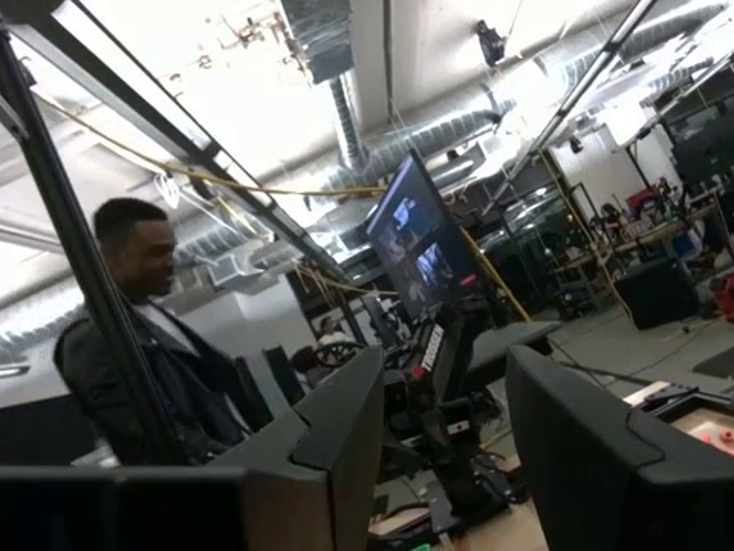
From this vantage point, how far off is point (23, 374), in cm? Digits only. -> 397.5
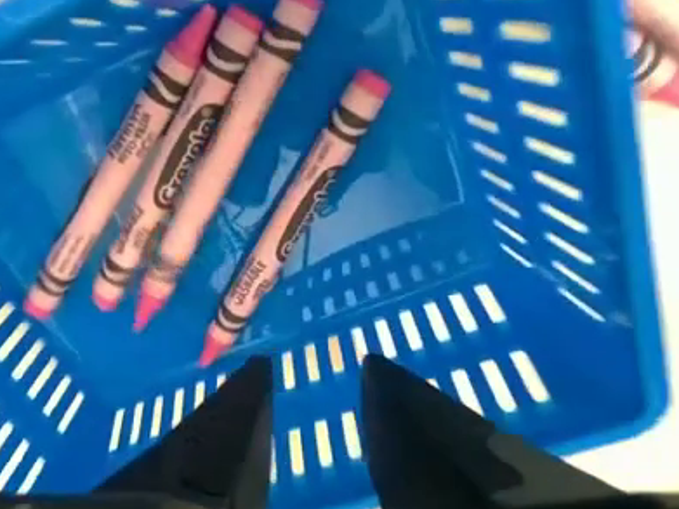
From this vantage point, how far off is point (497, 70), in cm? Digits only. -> 10.8
